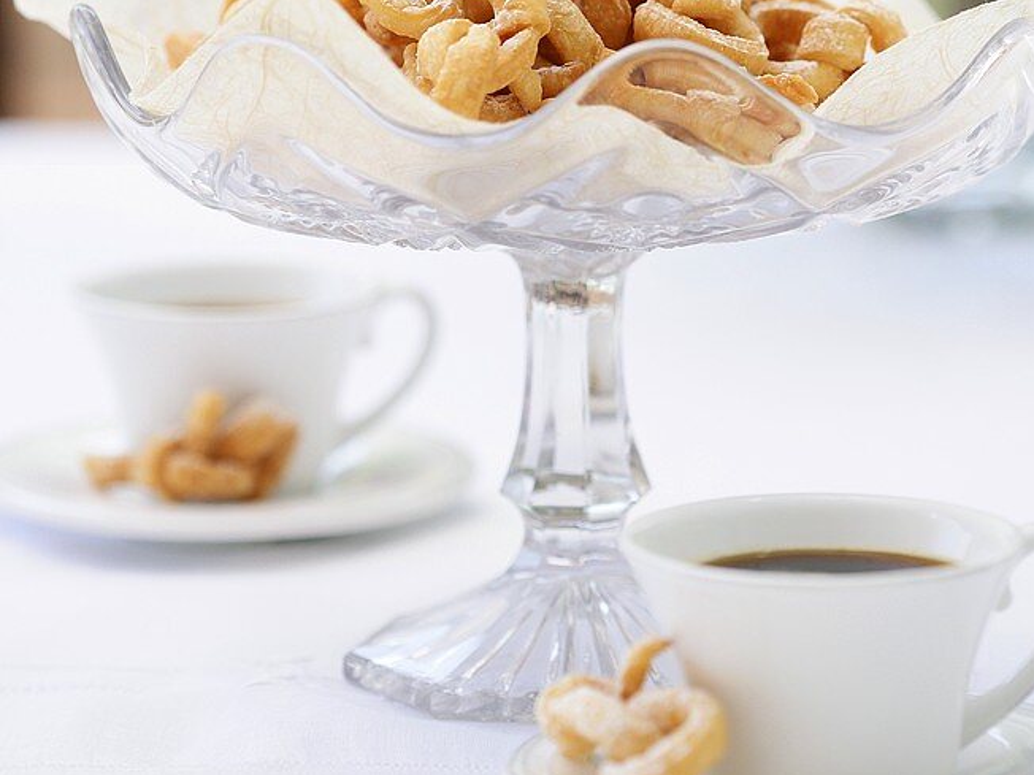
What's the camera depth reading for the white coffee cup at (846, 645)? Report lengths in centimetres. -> about 77.4cm
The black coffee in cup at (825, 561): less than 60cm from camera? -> no
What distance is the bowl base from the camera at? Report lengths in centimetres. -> about 91.9cm
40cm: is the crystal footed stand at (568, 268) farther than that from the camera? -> yes
